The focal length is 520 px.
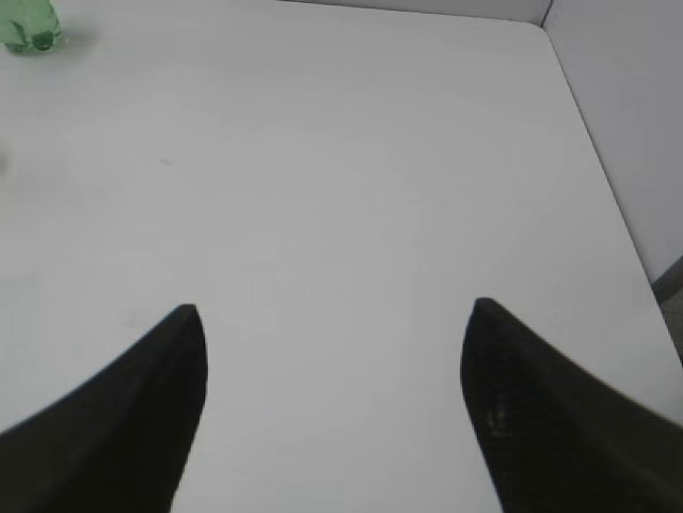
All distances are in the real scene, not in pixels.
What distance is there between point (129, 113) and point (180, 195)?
112 millimetres

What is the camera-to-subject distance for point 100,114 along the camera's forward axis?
1.586ft

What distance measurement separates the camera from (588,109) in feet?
1.72

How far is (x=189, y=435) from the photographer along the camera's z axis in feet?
0.35

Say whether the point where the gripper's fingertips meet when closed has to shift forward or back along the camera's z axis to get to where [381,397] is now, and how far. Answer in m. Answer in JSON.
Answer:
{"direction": "forward", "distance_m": 0.230}

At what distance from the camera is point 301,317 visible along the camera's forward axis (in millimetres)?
380

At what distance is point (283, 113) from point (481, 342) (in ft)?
1.40

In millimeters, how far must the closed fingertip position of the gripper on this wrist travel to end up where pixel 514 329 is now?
39

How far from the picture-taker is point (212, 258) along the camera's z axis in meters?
0.40

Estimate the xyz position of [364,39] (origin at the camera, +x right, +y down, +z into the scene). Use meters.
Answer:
(0.023, -0.219, 0.581)

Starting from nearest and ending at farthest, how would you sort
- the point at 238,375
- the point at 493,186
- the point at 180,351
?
the point at 180,351 → the point at 238,375 → the point at 493,186

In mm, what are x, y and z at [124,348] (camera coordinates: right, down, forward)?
(-149, 76, 358)

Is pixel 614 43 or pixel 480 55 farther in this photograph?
pixel 480 55

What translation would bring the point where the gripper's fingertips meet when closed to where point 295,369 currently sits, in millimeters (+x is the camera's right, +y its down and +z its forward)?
(-32, 65, 237)

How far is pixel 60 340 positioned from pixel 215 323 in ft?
0.34

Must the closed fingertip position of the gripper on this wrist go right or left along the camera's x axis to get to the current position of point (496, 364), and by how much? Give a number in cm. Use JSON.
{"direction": "right", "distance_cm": 3.1}

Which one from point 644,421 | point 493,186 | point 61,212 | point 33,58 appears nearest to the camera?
point 644,421

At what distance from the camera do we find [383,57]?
564 millimetres

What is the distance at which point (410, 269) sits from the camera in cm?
41.1

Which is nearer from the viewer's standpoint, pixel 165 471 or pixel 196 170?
pixel 165 471

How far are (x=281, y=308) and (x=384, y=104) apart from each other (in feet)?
0.81

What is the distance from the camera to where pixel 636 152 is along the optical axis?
44.8 cm

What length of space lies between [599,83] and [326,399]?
0.39 m

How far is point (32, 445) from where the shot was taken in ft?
0.22

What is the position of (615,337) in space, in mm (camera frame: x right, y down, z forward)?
(200, 74, 389)

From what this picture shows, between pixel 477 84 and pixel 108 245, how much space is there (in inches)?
15.26

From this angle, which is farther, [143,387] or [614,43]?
[614,43]
